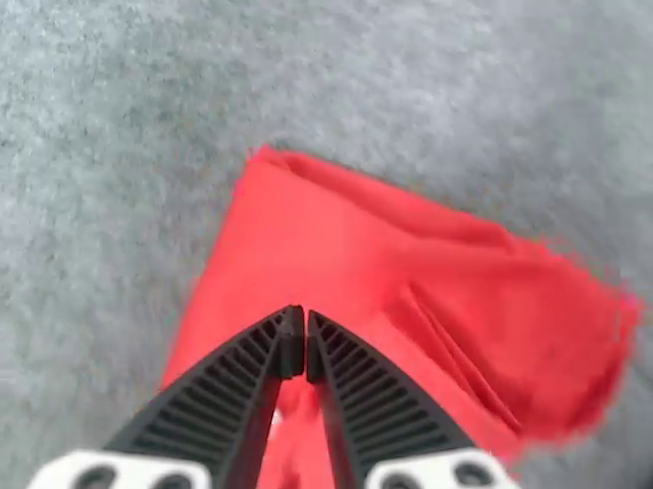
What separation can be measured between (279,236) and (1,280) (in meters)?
0.140

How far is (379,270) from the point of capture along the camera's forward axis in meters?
0.202

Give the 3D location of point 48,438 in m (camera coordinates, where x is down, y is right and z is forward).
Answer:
(0.093, -0.139, 0.220)

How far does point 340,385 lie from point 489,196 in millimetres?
147

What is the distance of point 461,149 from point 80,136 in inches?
7.29

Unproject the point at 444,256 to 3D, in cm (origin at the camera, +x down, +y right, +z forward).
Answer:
(0.5, 4.8, 20.7)

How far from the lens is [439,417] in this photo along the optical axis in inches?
3.51

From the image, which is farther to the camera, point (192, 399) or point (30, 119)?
point (30, 119)

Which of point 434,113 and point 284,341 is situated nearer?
point 284,341

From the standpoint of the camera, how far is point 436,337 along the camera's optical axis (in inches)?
7.89

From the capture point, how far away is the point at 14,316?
22.3 cm

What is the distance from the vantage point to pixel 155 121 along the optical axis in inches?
8.84

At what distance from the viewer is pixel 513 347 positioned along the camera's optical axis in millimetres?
211

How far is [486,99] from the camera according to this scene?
22.0 centimetres

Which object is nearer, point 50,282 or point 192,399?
point 192,399

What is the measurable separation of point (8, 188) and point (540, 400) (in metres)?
0.272

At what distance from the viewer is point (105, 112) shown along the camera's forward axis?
22.6 centimetres

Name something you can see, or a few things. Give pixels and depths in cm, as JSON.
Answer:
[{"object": "red shirt", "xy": [408, 295], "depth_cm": 20.3}]
